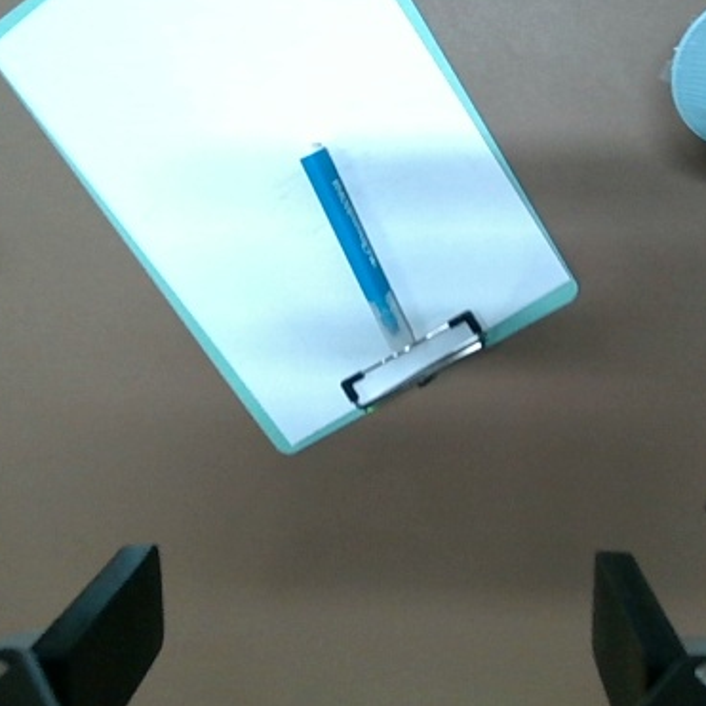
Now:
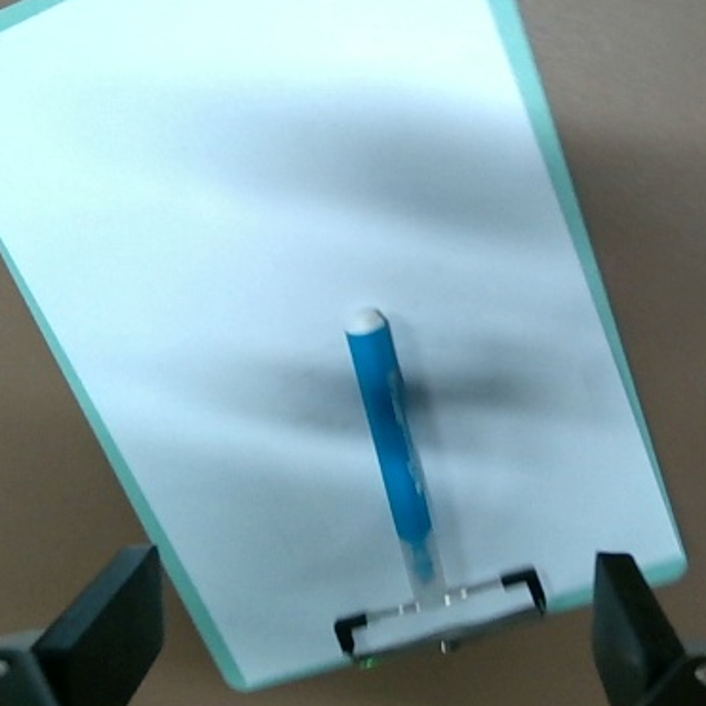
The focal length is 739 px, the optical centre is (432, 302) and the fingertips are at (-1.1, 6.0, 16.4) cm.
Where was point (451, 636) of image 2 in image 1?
[425, 373]
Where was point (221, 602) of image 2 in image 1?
[262, 387]
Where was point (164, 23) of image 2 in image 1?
out of view
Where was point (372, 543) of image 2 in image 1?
[355, 318]
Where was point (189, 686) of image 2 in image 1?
[253, 460]
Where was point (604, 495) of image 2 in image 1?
[506, 247]
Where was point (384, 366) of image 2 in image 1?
[329, 177]
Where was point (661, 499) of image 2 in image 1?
[545, 241]
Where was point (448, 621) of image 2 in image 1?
[419, 362]
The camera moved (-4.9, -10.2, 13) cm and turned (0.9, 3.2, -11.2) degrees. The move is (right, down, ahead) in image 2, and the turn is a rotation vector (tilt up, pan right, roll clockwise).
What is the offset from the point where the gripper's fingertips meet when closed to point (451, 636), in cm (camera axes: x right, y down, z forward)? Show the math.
Match in image 1: (425, 373)
Lens distortion: small
Corrected for the turn = (425, 373) rotated by (-0.9, -3.2, 11.2) degrees = (369, 378)
Disparity in y = 378 − 636 = -258 px
Pixels from centre = 378 − 302 = 76 px
Depth = (focal length × move down − pixels from centre × move ahead) / disparity = (739 × (-10.2) − 76 × 13) / (-258) = (-7537.8 − 988) / (-258) = -8525.8 / (-258) = 33.0 cm
Right of the camera = (x − centre x) × depth / focal length = (451 − 432) × 33.0 / 739 = 0.8 cm
Down from the camera = (y − centre y) × depth / focal length = (636 − 302) × 33.0 / 739 = 14.9 cm
From the fingertips = (right, down, depth) − fingertips = (0.8, 14.9, 33.0) − (-1.1, 6.0, 16.4) = (1.9, 8.9, 16.6) cm
Between the fingers? no
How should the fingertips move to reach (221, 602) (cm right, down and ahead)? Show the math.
Match in image 1: (262, 387)
Lens distortion: small
Corrected for the turn = (262, 387) rotated by (-0.9, -3.2, 11.2) degrees = (203, 361)
Disparity in y = 361 − 602 = -241 px
Pixels from centre = 361 − 302 = 59 px
Depth = (focal length × move down − pixels from centre × move ahead) / disparity = (739 × (-10.2) − 59 × 13) / (-241) = (-7537.8 − 767) / (-241) = -8304.8 / (-241) = 34.5 cm
Right of the camera = (x − centre x) × depth / focal length = (221 − 432) × 34.5 / 739 = -9.9 cm
Down from the camera = (y − centre y) × depth / focal length = (602 − 302) × 34.5 / 739 = 14.0 cm
From the fingertips = (right, down, depth) − fingertips = (-9.9, 14.0, 34.5) − (-1.1, 6.0, 16.4) = (-8.8, 8.0, 18.1) cm
Between the fingers? no
